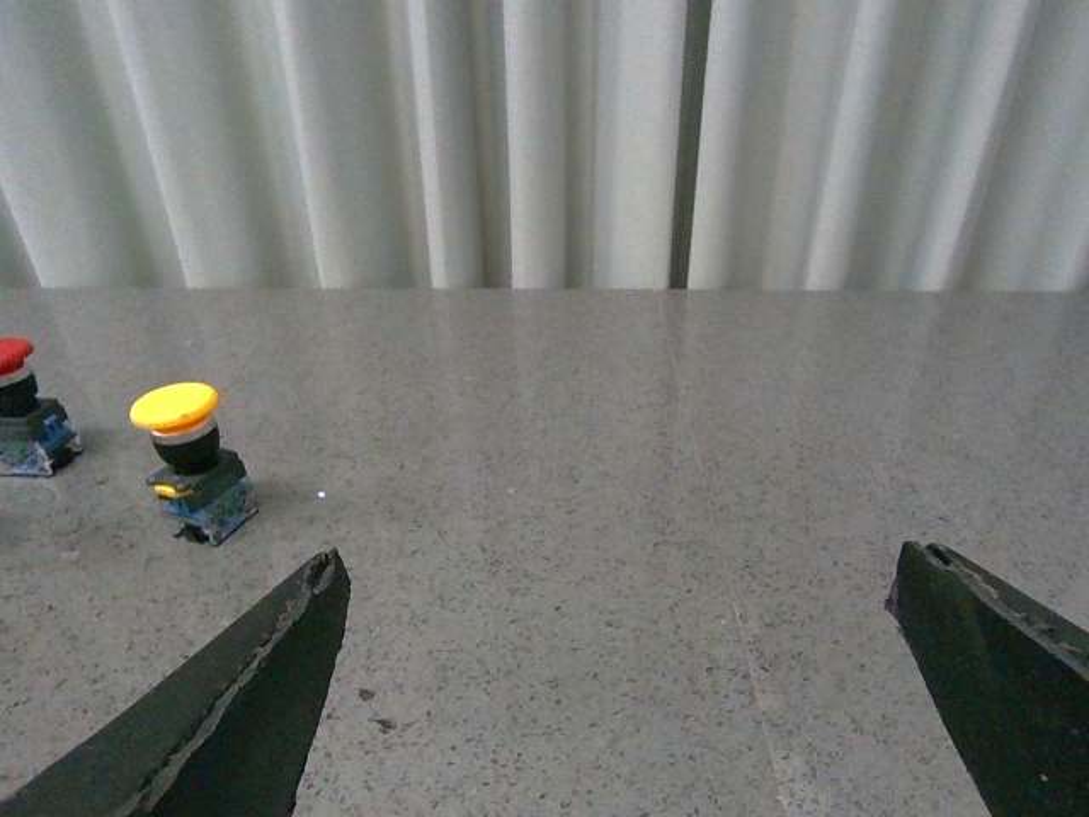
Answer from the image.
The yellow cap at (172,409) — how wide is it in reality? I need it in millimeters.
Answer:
Roughly 37 millimeters.
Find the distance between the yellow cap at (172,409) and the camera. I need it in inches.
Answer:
It's roughly 12.4 inches from the lens.
